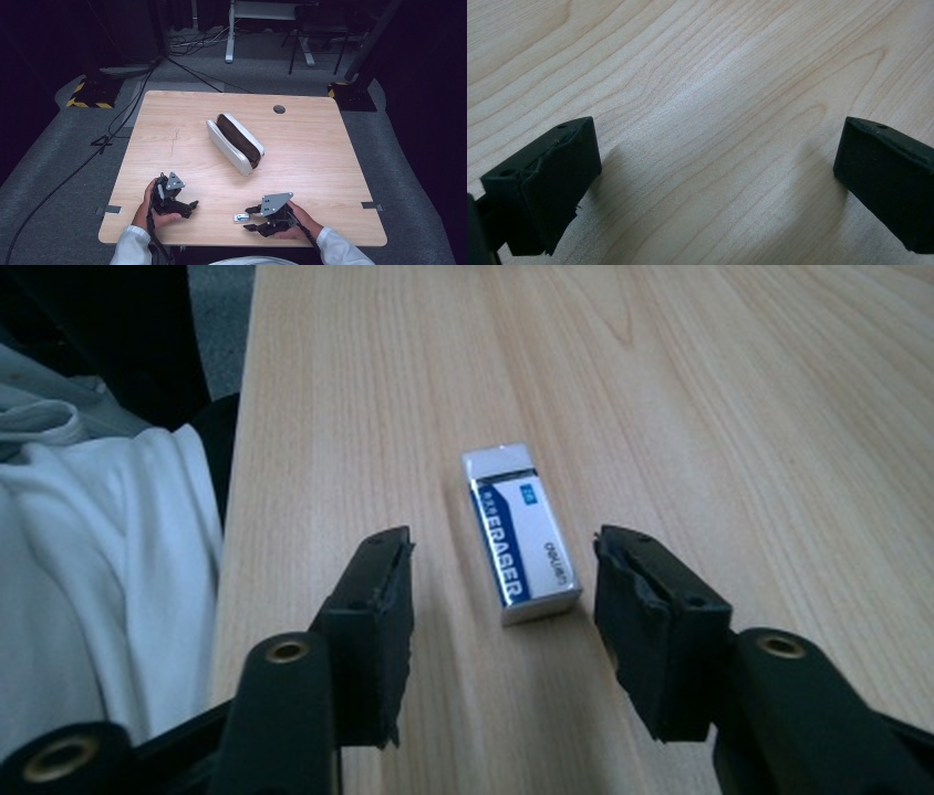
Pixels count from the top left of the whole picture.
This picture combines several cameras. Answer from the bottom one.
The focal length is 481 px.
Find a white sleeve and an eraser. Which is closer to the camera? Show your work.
White sleeve: at (100, 586), depth: about 16.6 cm
Eraser: at (520, 534), depth: about 10.6 cm
Comparison: 10.6 < 16.6
Answer: eraser
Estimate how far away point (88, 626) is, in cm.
15.7
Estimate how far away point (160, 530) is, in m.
0.181
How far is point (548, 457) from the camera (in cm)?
13.3
